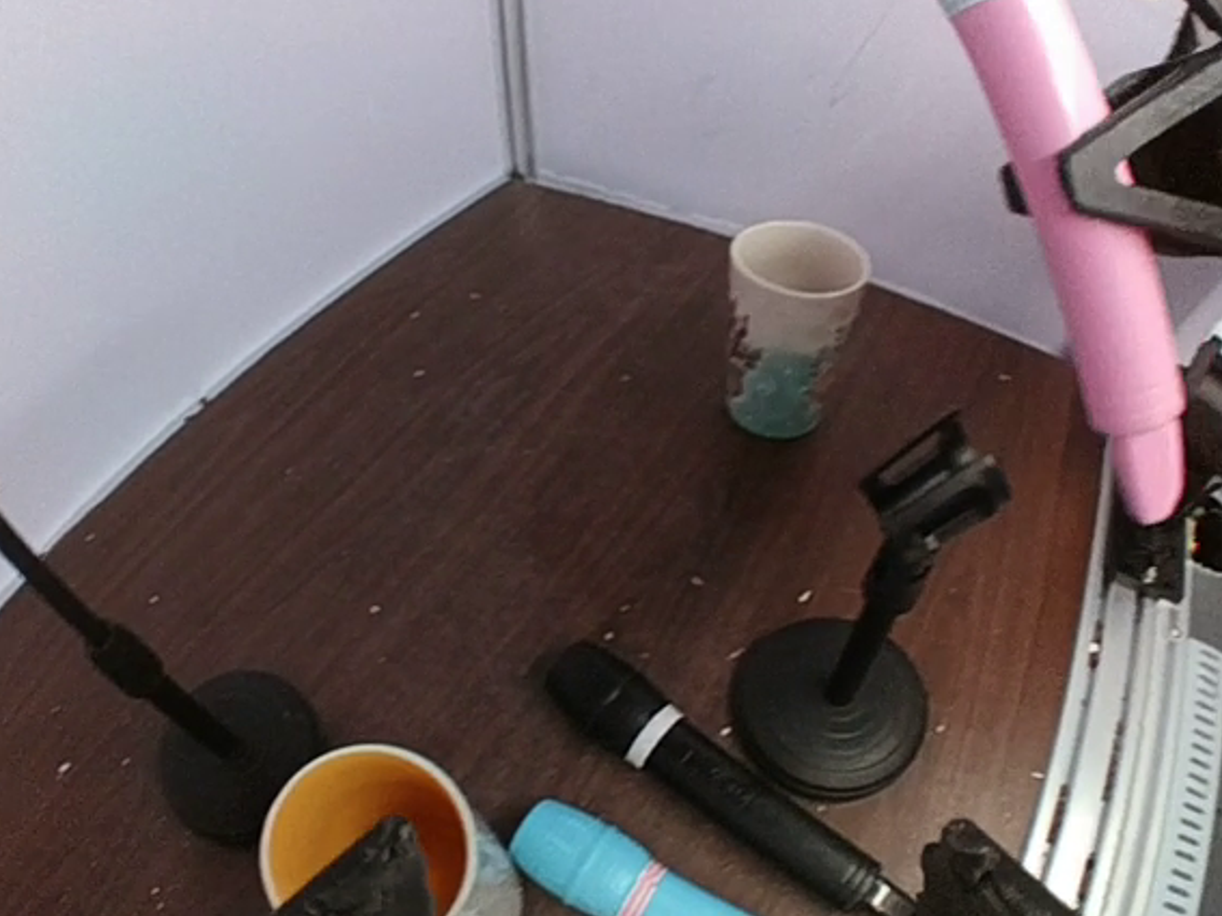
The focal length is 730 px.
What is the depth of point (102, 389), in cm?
47.4
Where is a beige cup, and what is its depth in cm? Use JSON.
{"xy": [789, 328], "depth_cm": 44.7}
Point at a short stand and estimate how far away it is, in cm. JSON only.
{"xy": [839, 686], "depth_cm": 36.6}
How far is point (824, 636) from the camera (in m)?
0.412
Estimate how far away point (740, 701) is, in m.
0.393
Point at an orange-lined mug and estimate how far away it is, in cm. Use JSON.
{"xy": [343, 798], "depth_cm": 27.0}
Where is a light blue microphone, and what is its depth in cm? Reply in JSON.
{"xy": [649, 899], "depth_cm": 29.7}
